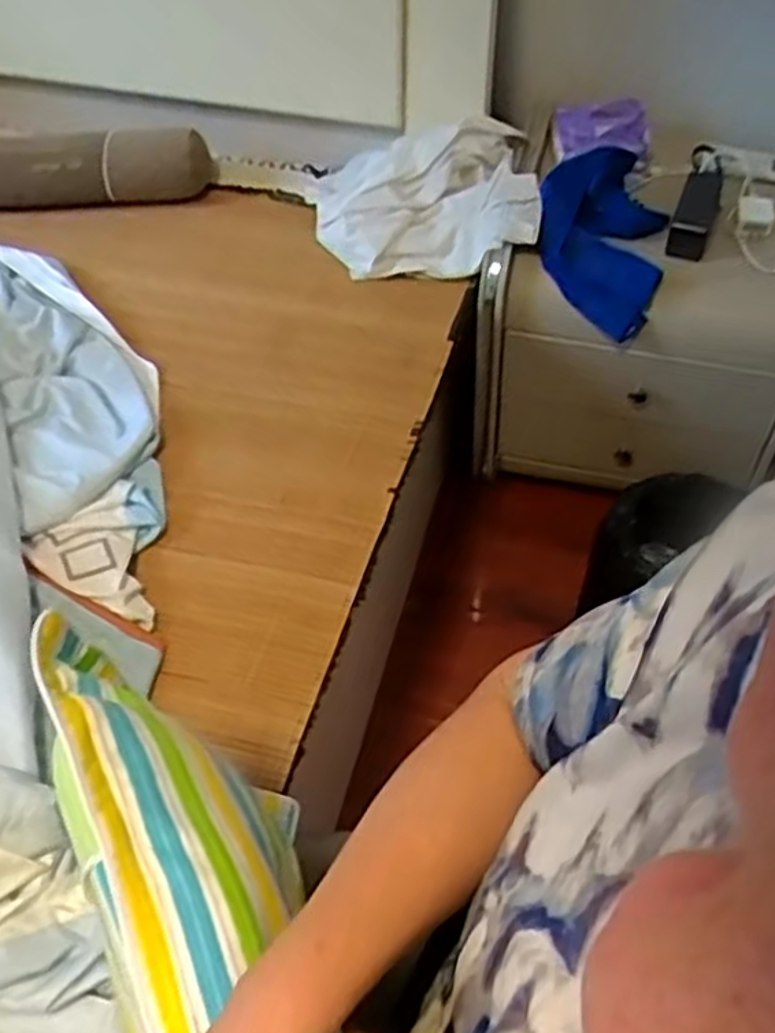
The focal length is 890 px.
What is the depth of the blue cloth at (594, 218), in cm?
123.2
